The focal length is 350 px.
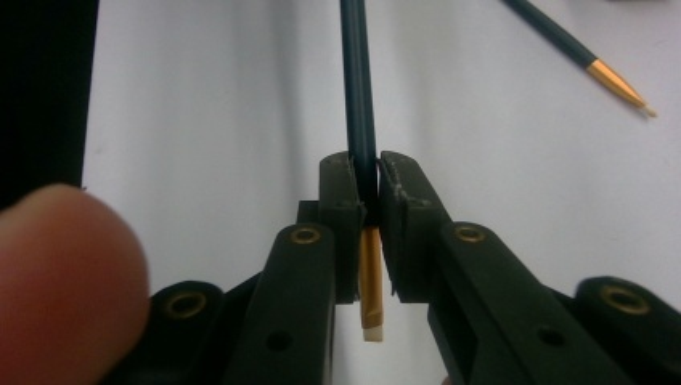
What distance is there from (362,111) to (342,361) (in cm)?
10.2

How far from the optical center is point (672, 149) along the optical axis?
0.184m

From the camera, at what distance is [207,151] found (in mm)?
170

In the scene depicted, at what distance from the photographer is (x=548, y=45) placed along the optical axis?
0.200 meters

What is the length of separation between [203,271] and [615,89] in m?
0.233

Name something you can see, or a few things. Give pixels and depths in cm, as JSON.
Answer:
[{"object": "pencil", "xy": [358, 79], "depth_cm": 11.6}]

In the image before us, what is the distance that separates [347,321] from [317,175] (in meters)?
0.068

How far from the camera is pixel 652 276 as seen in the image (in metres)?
0.163

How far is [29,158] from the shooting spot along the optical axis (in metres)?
0.164

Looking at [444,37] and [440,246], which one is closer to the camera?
[440,246]

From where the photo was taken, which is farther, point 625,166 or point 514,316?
point 625,166

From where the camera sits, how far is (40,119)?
0.559 ft

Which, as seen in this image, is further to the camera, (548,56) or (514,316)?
(548,56)

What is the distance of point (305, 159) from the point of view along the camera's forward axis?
17.1 cm

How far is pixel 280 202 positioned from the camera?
16.4 cm

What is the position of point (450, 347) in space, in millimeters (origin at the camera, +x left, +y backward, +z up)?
(-22, -70, -31)

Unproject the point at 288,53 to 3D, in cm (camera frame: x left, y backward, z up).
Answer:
(2.8, -18.9, 7.6)

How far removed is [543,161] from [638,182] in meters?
0.050
